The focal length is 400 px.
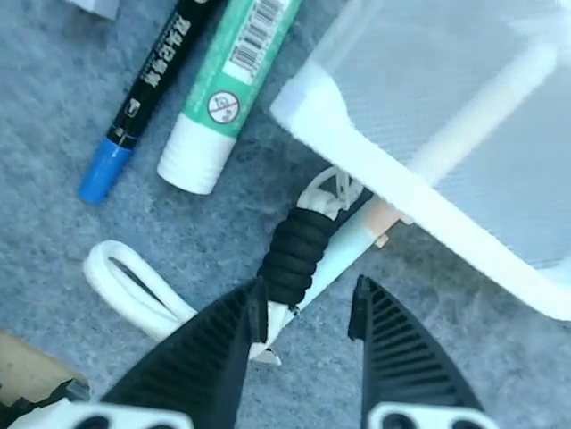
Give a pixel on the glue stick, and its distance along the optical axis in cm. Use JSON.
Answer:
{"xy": [236, 80], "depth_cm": 12.4}

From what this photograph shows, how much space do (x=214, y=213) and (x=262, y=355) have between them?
0.195ft

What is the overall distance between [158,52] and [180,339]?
91 millimetres

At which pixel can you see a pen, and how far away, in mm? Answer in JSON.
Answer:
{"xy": [343, 249], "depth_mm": 144}

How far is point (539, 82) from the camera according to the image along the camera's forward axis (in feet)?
0.431

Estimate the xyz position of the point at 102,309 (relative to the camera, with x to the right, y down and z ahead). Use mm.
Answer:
(-78, 38, 162)

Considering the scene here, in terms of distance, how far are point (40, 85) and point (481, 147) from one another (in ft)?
0.509

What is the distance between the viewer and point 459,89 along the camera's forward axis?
13.3 centimetres

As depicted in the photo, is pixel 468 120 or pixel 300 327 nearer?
pixel 468 120

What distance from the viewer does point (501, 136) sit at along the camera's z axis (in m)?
0.136

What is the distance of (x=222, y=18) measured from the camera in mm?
123

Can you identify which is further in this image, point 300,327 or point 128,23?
point 300,327

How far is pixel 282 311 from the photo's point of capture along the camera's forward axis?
0.139m

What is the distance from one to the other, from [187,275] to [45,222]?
0.189ft

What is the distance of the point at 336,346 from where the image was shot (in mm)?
161

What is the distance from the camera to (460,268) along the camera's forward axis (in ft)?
0.491

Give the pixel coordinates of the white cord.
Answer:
[135,281]

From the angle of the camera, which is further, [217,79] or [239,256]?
[239,256]

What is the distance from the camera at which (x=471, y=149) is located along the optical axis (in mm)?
138

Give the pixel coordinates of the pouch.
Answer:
[339, 125]

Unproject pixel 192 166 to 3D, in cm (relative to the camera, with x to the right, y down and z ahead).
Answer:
(-3.3, -1.5, 12.9)
